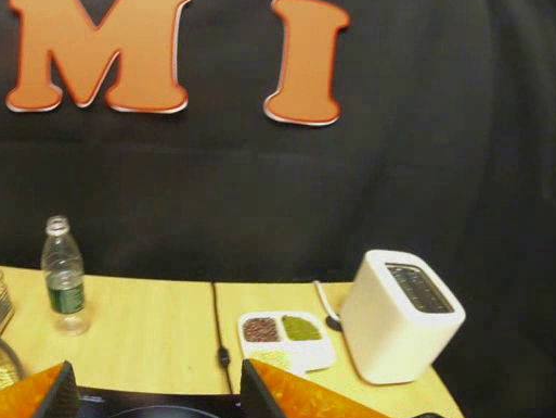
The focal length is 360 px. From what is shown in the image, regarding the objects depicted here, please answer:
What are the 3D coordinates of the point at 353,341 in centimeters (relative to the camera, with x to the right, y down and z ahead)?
(15.1, 25.7, 57.4)

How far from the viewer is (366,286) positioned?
58.2cm

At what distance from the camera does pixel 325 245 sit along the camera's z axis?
86.0cm

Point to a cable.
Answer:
[223, 356]

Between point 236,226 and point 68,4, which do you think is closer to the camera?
point 68,4

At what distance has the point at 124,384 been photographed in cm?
39.6

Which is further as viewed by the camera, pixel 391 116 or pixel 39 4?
pixel 391 116

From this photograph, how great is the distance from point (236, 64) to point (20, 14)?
42.0cm

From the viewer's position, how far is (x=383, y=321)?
50.0 centimetres

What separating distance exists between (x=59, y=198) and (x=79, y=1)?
46.5 cm

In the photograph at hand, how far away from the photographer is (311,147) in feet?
2.309

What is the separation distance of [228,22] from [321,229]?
543 mm

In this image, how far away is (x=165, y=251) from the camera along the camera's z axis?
2.491ft

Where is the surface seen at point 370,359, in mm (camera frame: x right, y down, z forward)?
(168, 263, 504)

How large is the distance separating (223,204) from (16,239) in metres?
0.510

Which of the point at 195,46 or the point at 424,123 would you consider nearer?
the point at 195,46

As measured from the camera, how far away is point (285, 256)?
84.8cm

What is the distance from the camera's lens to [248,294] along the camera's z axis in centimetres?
72.7
